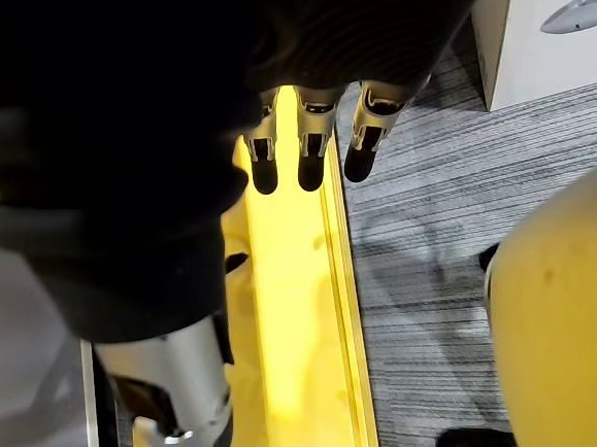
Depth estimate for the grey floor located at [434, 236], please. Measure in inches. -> I'd say 22.5 in.
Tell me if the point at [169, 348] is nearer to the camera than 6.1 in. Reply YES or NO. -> YES
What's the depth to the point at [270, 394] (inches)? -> That's 17.2 in.
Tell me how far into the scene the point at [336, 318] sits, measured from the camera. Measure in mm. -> Its depth is about 434 mm.
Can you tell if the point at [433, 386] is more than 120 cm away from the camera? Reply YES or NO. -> NO
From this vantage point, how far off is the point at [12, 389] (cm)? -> It's 65.5 cm away.
